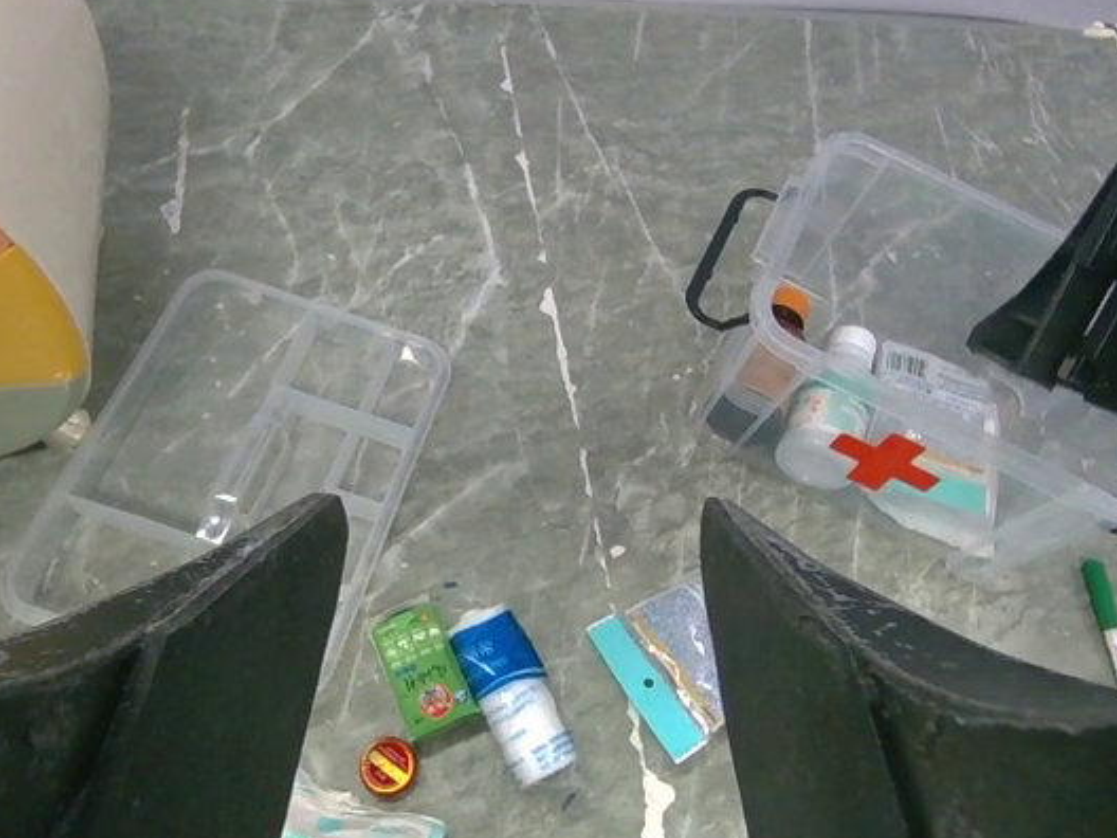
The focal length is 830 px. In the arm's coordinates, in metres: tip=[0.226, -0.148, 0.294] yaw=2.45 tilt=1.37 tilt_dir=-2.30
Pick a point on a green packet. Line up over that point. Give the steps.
Green packet: pixel (413, 646)
Going straight down, the gripper lands at: (447, 734)
Error right in the picture ≈ -0.020 m
Error up in the picture ≈ 0.038 m
Picture right, in the arm's axes = (cos(yaw), sin(yaw)) = (cos(2.45), sin(2.45)) = (-0.770, 0.638)
Picture up, in the arm's axes = (-sin(yaw), cos(yaw)) = (-0.638, -0.770)
Move = error right × picture right + error up × picture up = -0.020 × (-0.770, 0.638) + 0.038 × (-0.638, -0.770) = (-0.009, -0.042) m
Target = tip + move = (0.226, -0.148) + (-0.009, -0.042) = (0.217, -0.190) m
Distance to move = √((-0.009)² + (-0.042)²) = 0.043 m
Lined up before moving (within 0.02 m)? 0.043 ≥ 0.02, so no
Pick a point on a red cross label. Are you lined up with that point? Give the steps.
Red cross label: pixel (887, 460)
Going straight down, the gripper lands at: (447, 734)
Error right in the picture ≈ 0.216 m
Error up in the picture ≈ 0.135 m
Picture right, in the arm's axes = (cos(yaw), sin(yaw)) = (cos(2.45), sin(2.45)) = (-0.770, 0.638)
Picture up, in the arm's axes = (-sin(yaw), cos(yaw)) = (-0.638, -0.770)
Move = error right × picture right + error up × picture up = 0.216 × (-0.770, 0.638) + 0.135 × (-0.638, -0.770) = (-0.252, 0.034) m
Target = tip + move = (0.226, -0.148) + (-0.252, 0.034) = (-0.026, -0.114) m
Distance to move = √((-0.252)² + 0.034²) = 0.254 m
Lined up (within 0.02 m)? 0.254 ≥ 0.02, so no
